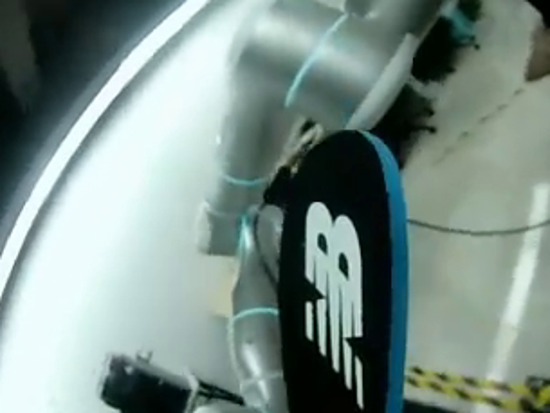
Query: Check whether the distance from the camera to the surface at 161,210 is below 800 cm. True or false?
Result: True
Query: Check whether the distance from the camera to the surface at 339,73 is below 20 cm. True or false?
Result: False
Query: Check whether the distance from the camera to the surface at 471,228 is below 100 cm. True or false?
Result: False
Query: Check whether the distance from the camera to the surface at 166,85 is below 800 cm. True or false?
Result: True
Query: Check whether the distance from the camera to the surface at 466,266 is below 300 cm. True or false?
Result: True
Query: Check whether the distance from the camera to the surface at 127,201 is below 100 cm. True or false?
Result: False
